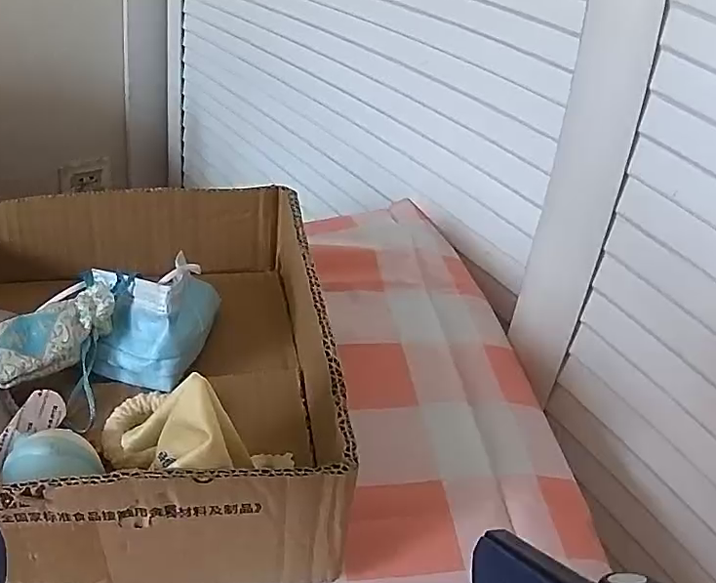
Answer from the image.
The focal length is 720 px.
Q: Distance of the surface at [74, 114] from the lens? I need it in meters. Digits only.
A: 1.021
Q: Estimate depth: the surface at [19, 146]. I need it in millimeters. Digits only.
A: 998
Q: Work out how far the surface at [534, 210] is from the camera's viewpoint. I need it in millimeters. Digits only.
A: 506
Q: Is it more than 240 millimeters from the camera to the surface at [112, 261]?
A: yes
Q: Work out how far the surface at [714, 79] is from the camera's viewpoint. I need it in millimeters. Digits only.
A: 322
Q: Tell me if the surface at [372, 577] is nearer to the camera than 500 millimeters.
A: yes
